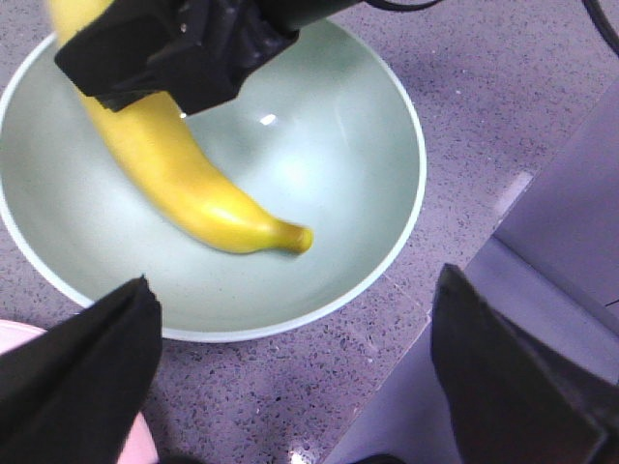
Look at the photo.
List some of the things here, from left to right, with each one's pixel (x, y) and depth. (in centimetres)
- pink plate: [139, 448], 21.5 cm
- light green bowl: [324, 136], 29.6 cm

